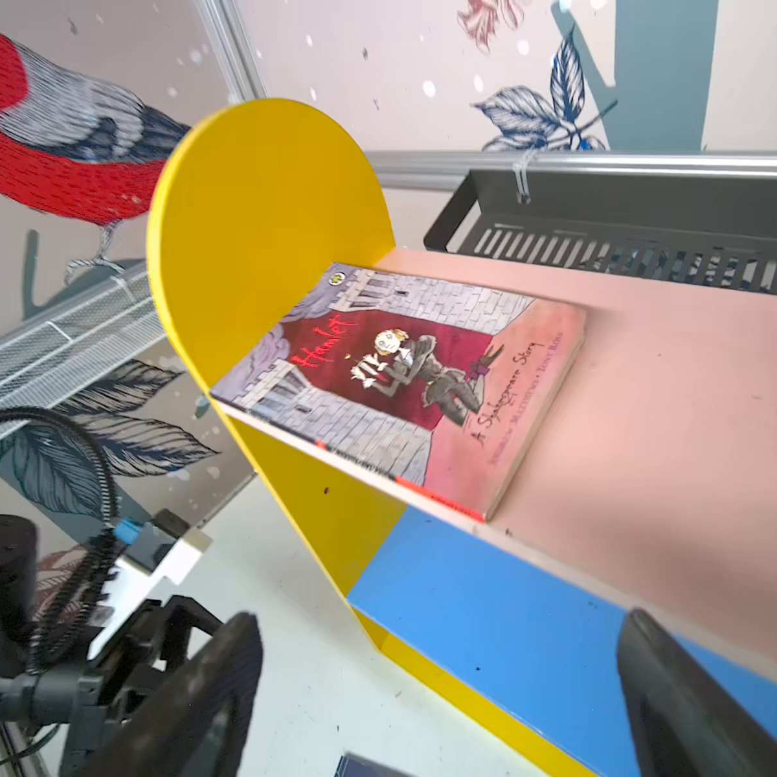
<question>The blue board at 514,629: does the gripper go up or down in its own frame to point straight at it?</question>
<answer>Down.</answer>
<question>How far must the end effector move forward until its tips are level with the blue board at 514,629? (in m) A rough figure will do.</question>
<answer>0.20m.</answer>
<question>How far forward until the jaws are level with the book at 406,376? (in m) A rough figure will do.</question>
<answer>0.16m.</answer>
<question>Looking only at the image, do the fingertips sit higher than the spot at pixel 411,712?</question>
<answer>Yes.</answer>
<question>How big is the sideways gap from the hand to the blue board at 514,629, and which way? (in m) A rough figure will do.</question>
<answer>Right 0.07m.</answer>
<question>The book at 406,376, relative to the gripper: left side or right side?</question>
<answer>Left.</answer>
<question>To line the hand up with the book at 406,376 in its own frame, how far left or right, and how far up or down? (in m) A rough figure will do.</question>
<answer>Left 0.02m, down 0.02m.</answer>
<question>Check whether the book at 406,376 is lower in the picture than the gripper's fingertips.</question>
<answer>No.</answer>
